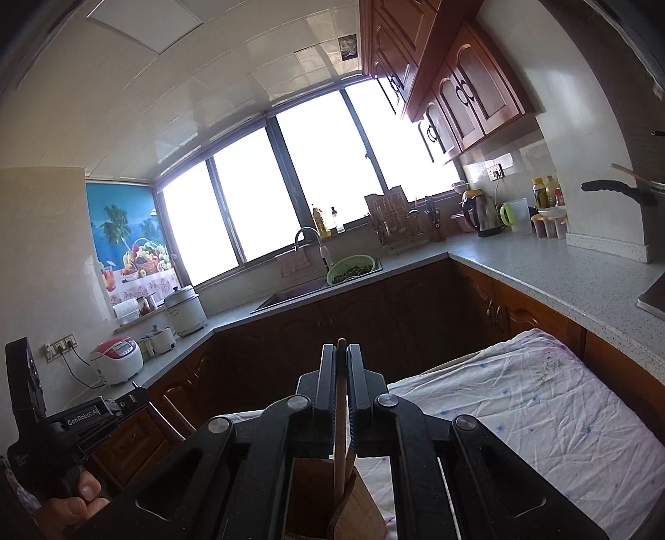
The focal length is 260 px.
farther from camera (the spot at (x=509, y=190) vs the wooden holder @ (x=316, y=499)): spot at (x=509, y=190)
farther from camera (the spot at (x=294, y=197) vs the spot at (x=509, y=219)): spot at (x=294, y=197)
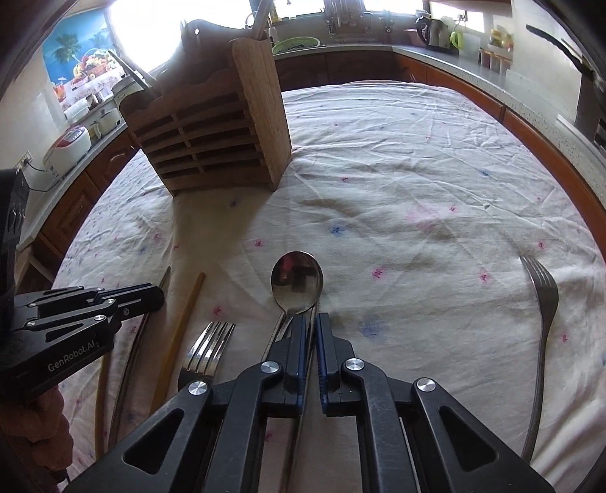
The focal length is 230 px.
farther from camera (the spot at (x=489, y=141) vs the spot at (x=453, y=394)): spot at (x=489, y=141)
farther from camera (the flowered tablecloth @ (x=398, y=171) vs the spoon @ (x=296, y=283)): flowered tablecloth
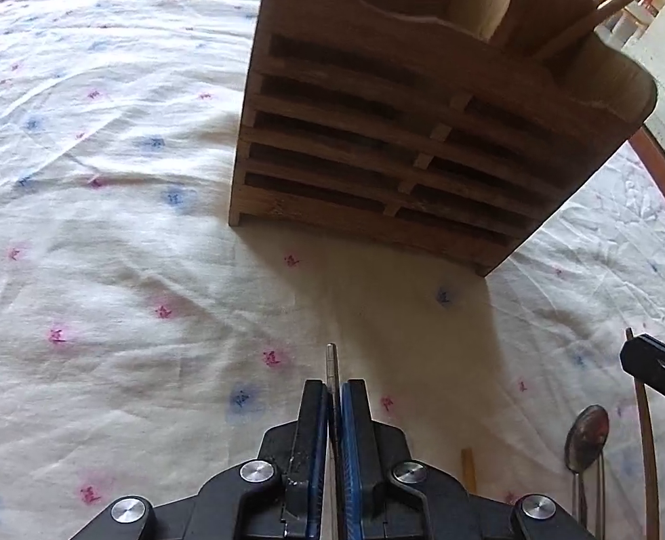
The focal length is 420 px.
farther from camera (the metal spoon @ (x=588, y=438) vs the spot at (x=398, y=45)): metal spoon @ (x=588, y=438)
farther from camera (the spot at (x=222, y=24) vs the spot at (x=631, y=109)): spot at (x=222, y=24)
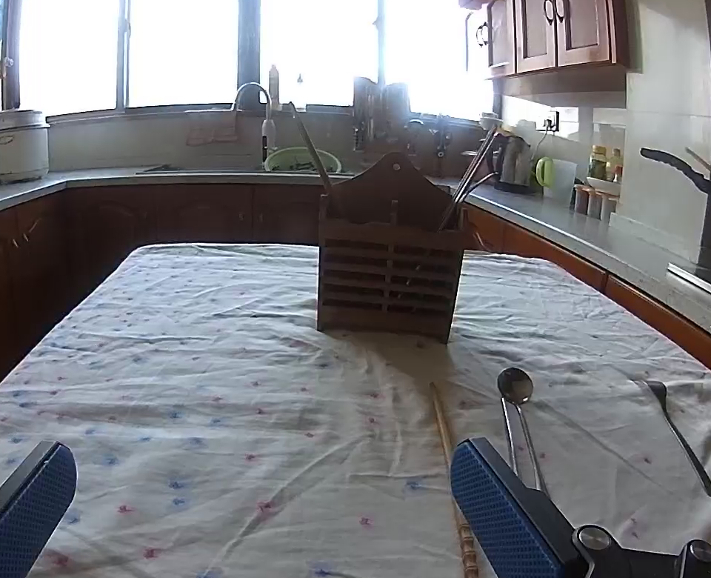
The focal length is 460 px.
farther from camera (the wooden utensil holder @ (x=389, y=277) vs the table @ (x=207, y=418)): wooden utensil holder
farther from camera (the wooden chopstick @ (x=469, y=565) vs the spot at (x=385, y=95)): spot at (x=385, y=95)
